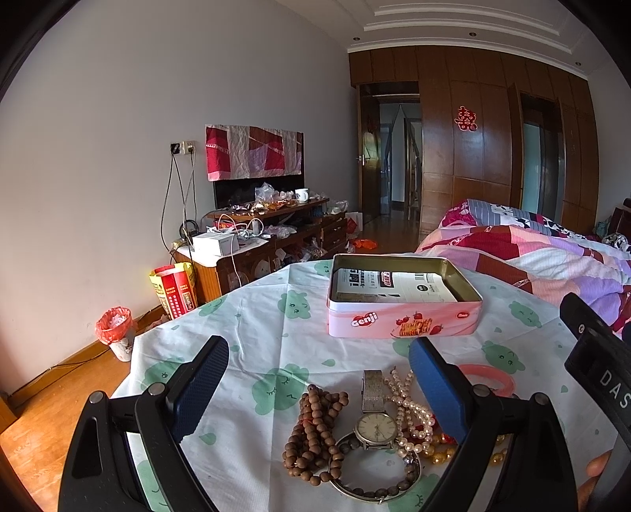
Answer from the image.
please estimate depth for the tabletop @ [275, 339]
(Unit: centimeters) 28 cm from the camera.
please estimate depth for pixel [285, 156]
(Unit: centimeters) 174 cm from the camera.
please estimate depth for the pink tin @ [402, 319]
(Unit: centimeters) 26 cm from the camera.
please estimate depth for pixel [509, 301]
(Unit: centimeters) 30 cm from the camera.
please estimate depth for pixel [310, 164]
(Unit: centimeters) 227 cm from the camera.
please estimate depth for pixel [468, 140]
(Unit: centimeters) 223 cm from the camera.
